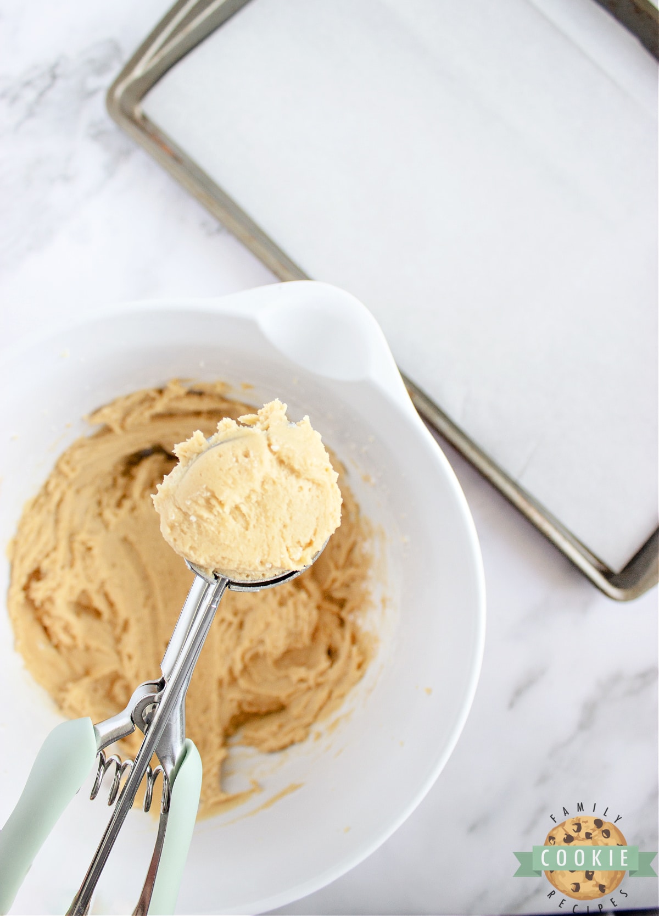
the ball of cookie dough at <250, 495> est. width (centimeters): 4.8
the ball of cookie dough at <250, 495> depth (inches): 9.2
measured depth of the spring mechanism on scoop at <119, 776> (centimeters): 25.7
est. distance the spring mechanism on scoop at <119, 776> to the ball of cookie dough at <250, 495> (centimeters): 10.3
